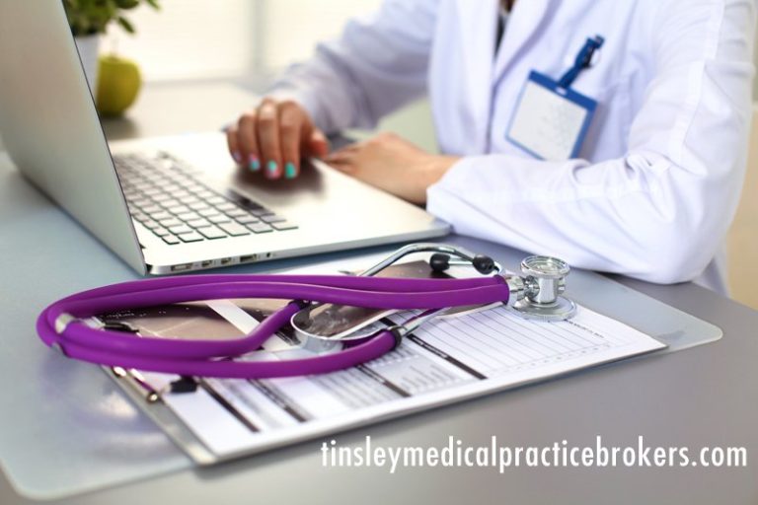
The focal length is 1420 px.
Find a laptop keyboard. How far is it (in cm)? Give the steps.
Position in the image: (187, 202)
Edge pixels: (115, 171), (295, 228)
Span in pixels = sqrt((295 - 115)^2 + (228 - 171)^2) = 189 px
Physical span ≈ 13.2 cm
Depth = focal length * physical span / span in pixels = 1420 * 13.2 / 189 = 99.2 cm
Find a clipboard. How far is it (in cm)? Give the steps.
Position in the image: (424, 400)
Edge pixels: (158, 425), (716, 326)
Span in pixels = sqrt((716 - 158)^2 + (425 - 326)^2) = 567 px
Physical span ≈ 28.8 cm
Depth = focal length * physical span / span in pixels = 1420 * 28.8 / 567 = 72.1 cm
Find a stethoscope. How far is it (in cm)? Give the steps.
Position in the image: (297, 311)
Edge pixels: (44, 338), (562, 283)
Span in pixels = sqrt((562 - 44)^2 + (338 - 283)^2) = 521 px
Physical span ≈ 28.5 cm
Depth = focal length * physical span / span in pixels = 1420 * 28.5 / 521 = 77.7 cm
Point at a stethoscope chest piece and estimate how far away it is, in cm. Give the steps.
Position in the image: (543, 289)
Edge pixels: (534, 256), (550, 320)
Span in pixels = sqrt((550 - 534)^2 + (320 - 256)^2) = 66 px
Physical span ≈ 3.8 cm
Depth = focal length * physical span / span in pixels = 1420 * 3.8 / 66 = 81.8 cm
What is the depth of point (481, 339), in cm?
79.0
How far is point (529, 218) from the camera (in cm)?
97.2
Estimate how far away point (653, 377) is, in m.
0.777
